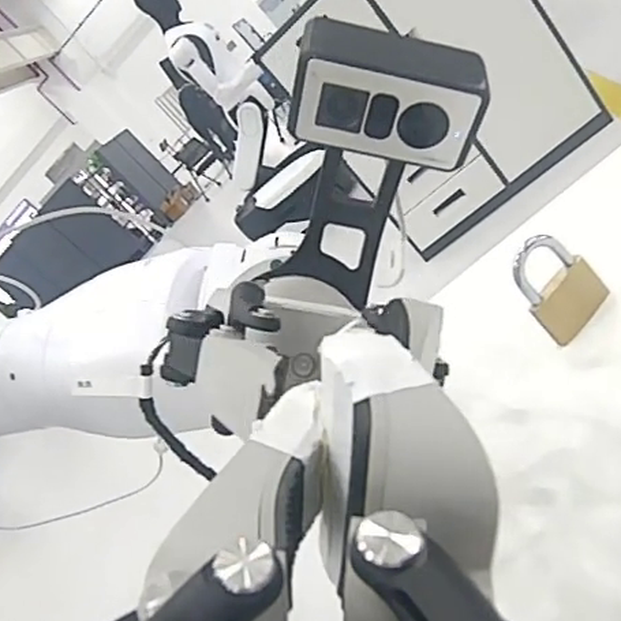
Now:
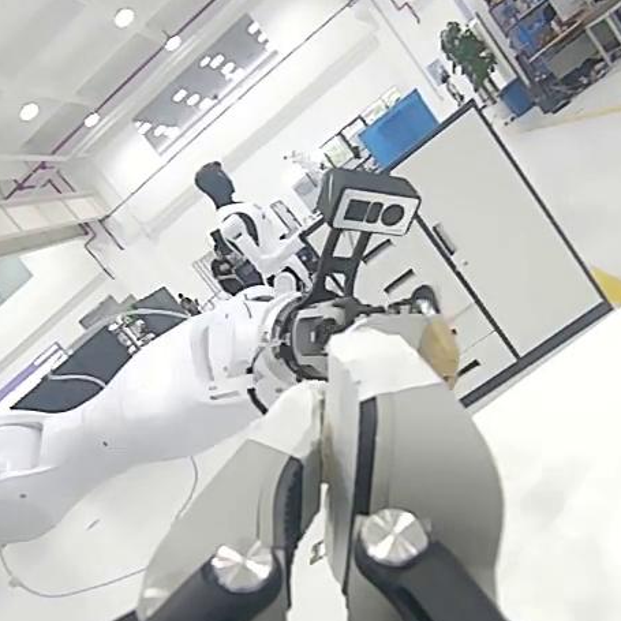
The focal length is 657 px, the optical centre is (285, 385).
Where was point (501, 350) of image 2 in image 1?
[488, 176]
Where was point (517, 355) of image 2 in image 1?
[506, 180]
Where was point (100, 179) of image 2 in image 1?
[42, 10]
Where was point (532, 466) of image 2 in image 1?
[523, 351]
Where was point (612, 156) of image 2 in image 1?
out of view
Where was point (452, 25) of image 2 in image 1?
out of view
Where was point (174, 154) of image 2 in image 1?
out of view
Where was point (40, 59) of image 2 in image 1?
out of view
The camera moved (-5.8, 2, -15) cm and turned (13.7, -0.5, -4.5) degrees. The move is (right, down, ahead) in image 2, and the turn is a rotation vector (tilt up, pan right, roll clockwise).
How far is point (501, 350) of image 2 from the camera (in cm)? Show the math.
Same point in image 1: (488, 176)
Lens distortion: small
Without the rotation = (488, 176) rotated by (-13.7, 0.5, 4.5) degrees = (495, 355)
Disparity in x = 495 - 501 = -6 px, too small to triangulate
Estimated depth ≈ 228.4 cm
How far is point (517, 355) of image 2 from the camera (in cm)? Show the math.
Same point in image 1: (506, 180)
Lens distortion: small
Without the rotation = (506, 180) rotated by (-13.7, 0.5, 4.5) degrees = (512, 360)
Disparity in x = 512 - 517 = -5 px, too small to triangulate
Estimated depth ≈ 229.4 cm
